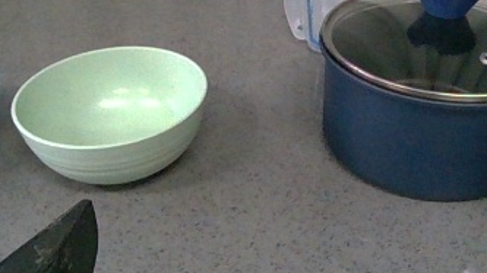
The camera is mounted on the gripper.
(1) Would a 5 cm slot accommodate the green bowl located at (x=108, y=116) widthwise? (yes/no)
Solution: no
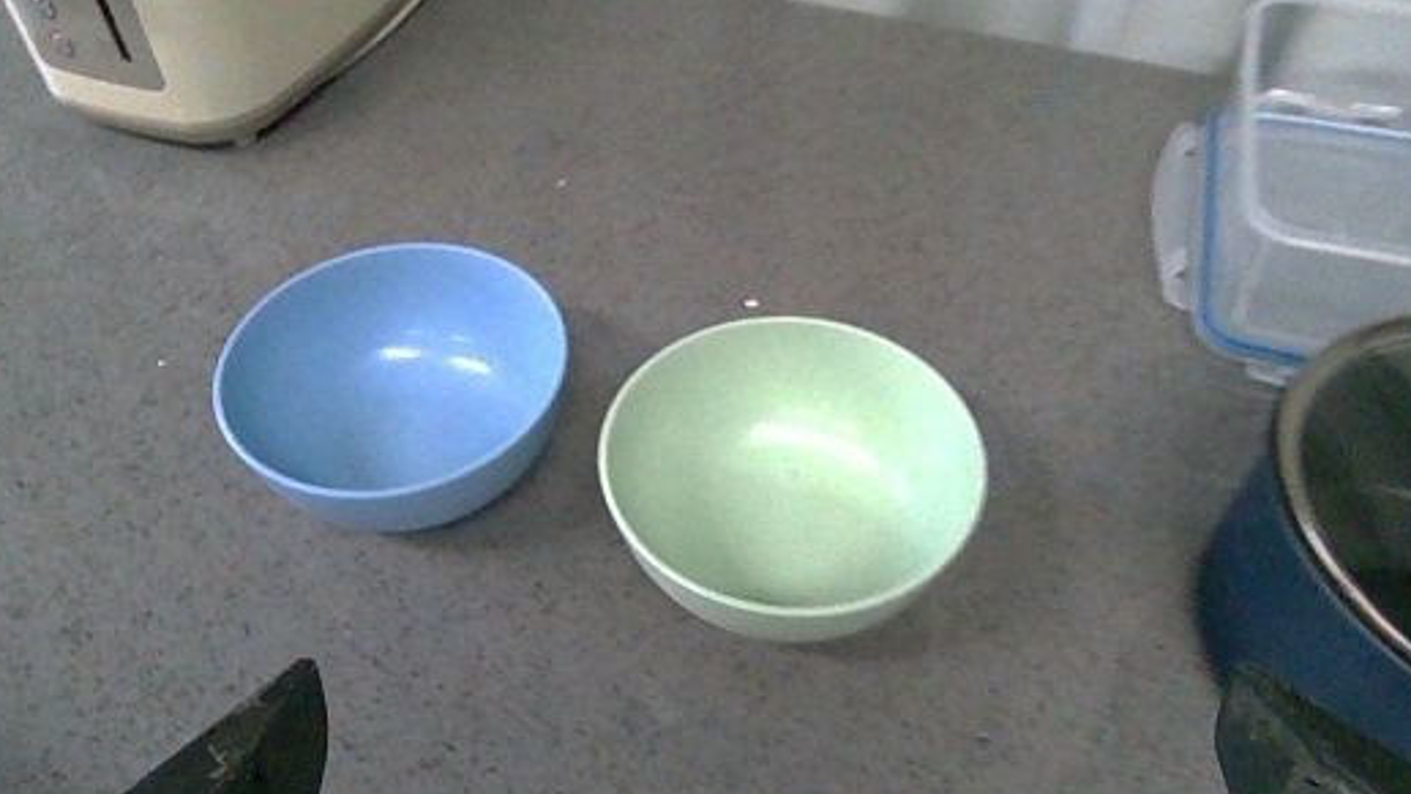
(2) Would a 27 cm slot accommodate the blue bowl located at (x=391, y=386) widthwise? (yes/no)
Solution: yes
